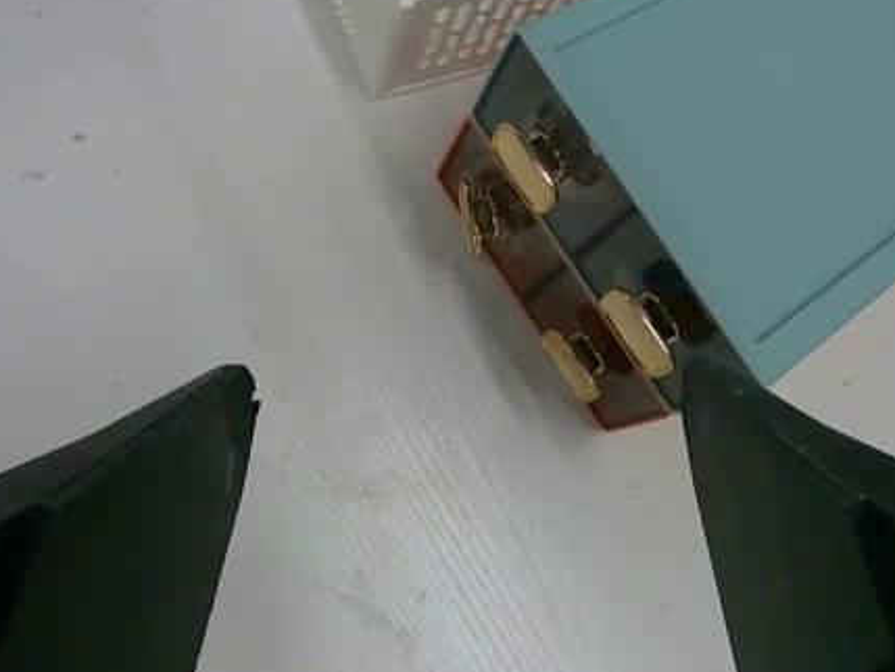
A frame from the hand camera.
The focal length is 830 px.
Question: Tool tip moves 30 cm along its heading. Still short of the teal drawer box at [806, 124] afterwards?
A) Yes
B) No
Answer: B) No

Question: Where is the teal drawer box at [806, 124] left-right relative to the gripper fingers, and how far?
A) 13.3 cm to the right
B) 13.3 cm to the left
Answer: A) 13.3 cm to the right

